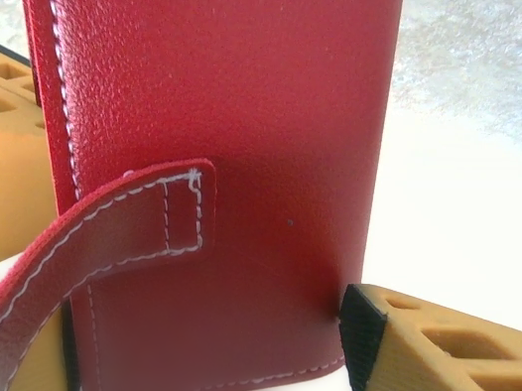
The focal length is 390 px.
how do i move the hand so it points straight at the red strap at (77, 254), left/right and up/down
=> Left 2.3 cm, up 3.0 cm
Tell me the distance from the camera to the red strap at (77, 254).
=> 6.5 cm
